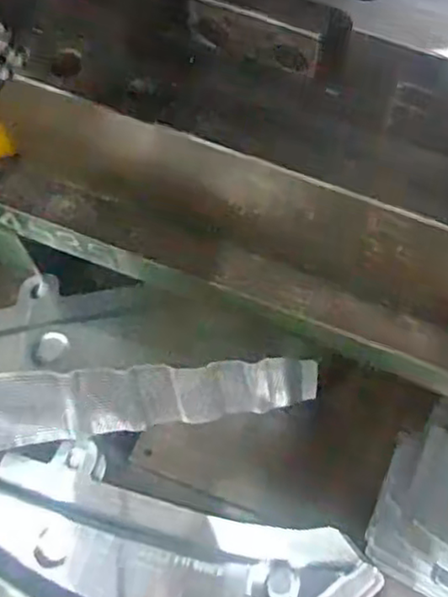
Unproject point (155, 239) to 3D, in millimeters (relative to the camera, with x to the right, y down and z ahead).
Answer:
(-50, -45, 494)

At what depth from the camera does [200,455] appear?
1.967ft

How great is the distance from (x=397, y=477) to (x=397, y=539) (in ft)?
0.151

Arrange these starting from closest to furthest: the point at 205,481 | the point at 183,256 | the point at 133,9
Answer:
1. the point at 133,9
2. the point at 183,256
3. the point at 205,481

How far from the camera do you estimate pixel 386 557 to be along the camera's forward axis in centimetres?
53.5

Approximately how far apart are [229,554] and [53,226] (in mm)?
288

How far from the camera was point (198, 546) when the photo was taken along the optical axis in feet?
1.806

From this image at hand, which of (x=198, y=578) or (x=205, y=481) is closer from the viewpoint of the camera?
(x=198, y=578)

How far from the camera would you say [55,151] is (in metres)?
0.485

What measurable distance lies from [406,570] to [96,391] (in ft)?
0.915

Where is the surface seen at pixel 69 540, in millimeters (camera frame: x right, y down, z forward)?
(-119, 188, 562)

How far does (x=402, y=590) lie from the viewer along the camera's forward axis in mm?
570

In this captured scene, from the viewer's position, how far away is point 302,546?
1.770ft

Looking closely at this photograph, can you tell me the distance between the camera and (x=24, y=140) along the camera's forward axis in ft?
1.612

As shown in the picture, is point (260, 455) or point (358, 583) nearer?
point (358, 583)

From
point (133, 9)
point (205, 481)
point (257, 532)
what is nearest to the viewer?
point (133, 9)

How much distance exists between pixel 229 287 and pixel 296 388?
0.105 meters

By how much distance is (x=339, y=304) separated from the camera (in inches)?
18.31

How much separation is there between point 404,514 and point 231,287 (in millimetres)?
233

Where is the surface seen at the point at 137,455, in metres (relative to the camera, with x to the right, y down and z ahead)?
(-0.071, 0.131, 0.595)

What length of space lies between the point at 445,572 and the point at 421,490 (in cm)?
5.9

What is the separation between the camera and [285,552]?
0.540 metres

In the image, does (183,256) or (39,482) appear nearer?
(183,256)
